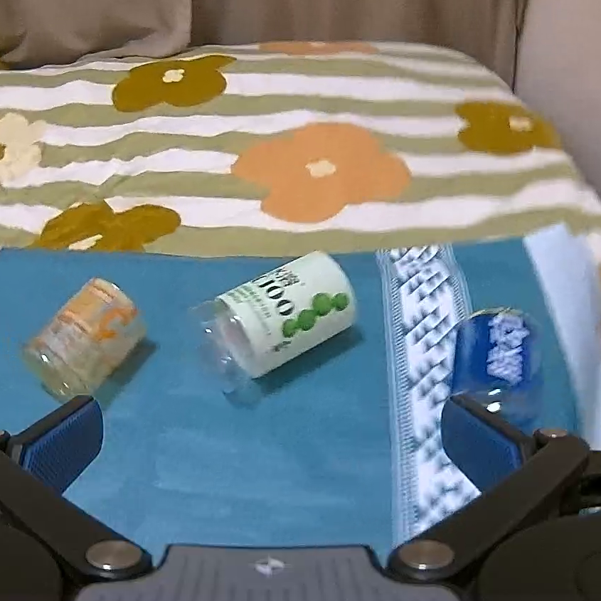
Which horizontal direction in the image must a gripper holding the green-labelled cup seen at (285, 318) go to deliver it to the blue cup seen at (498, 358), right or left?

right

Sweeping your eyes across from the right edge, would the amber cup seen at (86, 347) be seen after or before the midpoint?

after

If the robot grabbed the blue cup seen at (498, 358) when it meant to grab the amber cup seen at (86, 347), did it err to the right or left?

right

